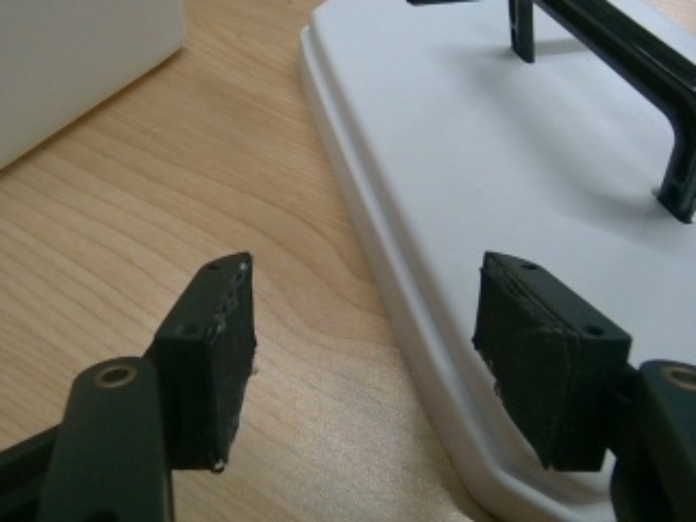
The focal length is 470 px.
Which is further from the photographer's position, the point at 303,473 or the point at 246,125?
the point at 246,125

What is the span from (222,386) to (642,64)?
137 mm

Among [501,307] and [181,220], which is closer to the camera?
[501,307]

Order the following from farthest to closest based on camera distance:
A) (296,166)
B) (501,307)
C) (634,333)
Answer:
(296,166) > (634,333) > (501,307)

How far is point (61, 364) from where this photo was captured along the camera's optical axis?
13.6cm

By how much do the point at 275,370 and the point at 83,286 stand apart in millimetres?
72

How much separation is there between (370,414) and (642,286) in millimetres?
82

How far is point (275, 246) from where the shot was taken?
16.8cm

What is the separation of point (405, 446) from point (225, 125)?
15.4cm

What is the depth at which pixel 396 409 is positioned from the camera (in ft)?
0.443

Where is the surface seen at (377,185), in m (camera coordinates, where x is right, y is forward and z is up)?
(0.010, 0.159, 0.025)

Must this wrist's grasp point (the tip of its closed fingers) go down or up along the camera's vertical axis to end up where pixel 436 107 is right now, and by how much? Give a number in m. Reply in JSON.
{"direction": "up", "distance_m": 0.064}

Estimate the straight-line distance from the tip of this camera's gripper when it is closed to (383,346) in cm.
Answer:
4.0

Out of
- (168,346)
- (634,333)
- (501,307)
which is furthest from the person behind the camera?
(634,333)

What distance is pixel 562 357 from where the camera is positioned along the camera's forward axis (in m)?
0.071

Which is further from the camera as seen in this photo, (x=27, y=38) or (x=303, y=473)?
(x=27, y=38)

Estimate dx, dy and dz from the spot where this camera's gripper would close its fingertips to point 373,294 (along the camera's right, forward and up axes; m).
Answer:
(0.005, 0.046, -0.005)

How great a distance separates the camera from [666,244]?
0.463ft

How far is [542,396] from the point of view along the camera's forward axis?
3.00 inches

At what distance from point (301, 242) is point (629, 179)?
111mm

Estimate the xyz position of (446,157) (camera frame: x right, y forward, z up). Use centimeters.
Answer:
(3.3, 16.1, 3.5)

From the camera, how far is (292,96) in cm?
22.4

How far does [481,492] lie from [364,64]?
162 millimetres

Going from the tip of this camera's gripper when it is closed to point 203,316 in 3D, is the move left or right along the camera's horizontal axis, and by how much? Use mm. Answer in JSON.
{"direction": "left", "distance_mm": 26}

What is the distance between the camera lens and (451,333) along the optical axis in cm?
12.5

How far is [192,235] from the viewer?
169 millimetres

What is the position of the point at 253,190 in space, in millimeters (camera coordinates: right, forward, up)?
(-37, 185, 28)
